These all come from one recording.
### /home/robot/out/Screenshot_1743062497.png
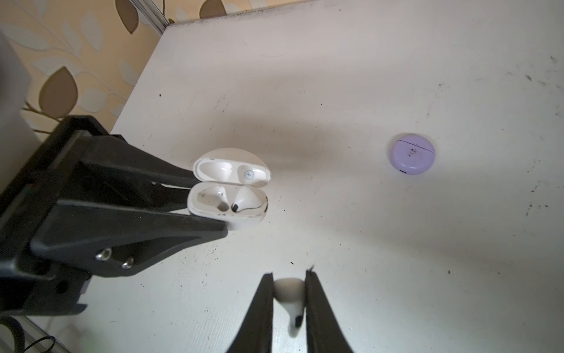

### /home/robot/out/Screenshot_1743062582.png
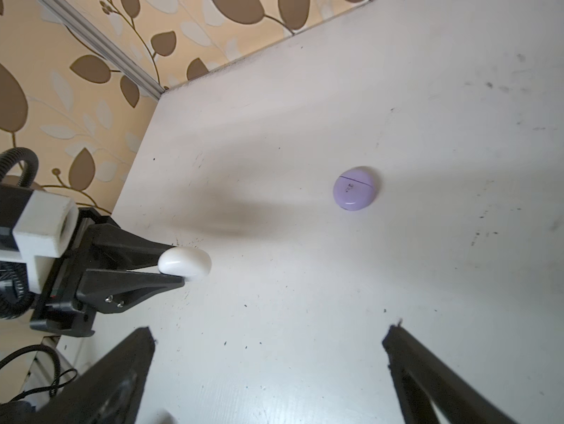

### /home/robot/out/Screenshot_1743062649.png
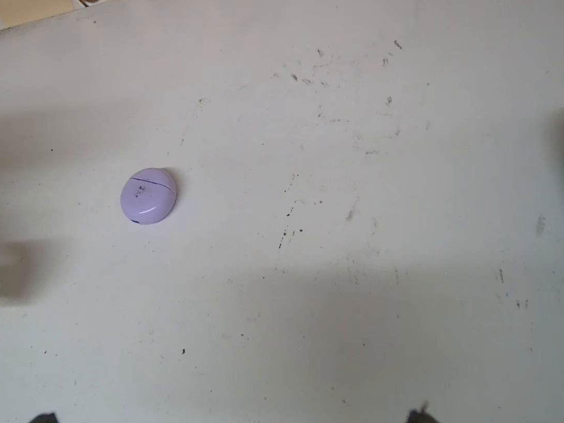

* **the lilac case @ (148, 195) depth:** 280 mm
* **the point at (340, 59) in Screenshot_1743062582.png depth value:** 400 mm
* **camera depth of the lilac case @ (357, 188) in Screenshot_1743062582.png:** 286 mm
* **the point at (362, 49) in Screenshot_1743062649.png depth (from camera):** 362 mm
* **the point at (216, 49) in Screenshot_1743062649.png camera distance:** 397 mm
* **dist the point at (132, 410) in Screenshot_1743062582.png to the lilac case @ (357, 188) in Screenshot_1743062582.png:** 264 mm
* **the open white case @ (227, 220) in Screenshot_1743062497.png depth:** 121 mm
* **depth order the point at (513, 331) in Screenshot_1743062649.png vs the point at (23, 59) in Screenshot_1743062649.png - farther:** The point at (23, 59) in Screenshot_1743062649.png
